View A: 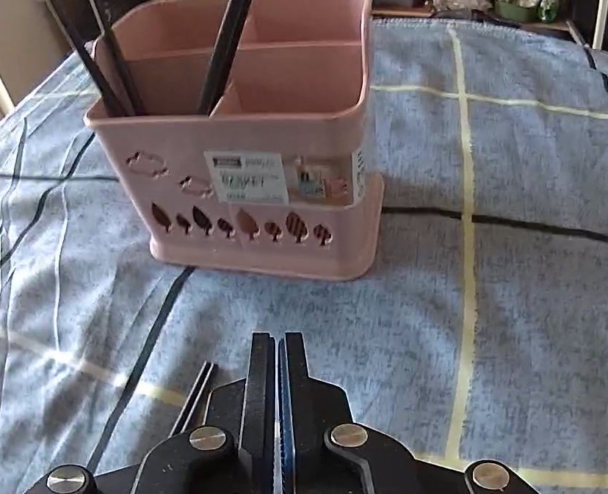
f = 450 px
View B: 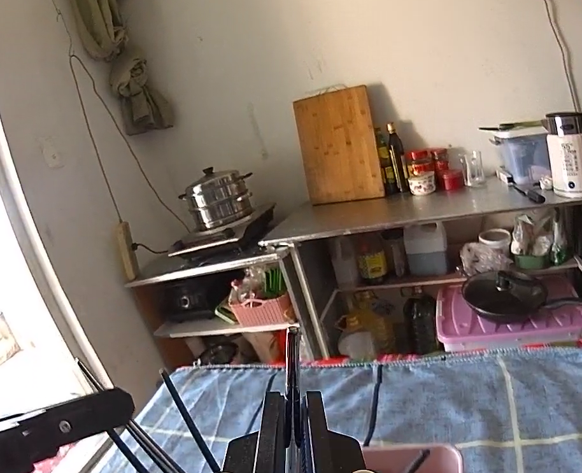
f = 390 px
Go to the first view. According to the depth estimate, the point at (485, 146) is thirty-two centimetres from the camera.
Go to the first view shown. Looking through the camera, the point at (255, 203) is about twenty-three centimetres away.
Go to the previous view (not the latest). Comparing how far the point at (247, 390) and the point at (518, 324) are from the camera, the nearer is the point at (247, 390).
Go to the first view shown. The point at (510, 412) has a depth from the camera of nineteen centimetres.
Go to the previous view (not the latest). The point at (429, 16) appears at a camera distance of one hundred twenty-six centimetres.
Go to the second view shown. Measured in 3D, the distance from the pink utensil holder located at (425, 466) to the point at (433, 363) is thirty centimetres.
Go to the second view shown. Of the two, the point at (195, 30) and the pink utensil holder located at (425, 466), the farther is the point at (195, 30).
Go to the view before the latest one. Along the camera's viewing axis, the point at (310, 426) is eight centimetres out.
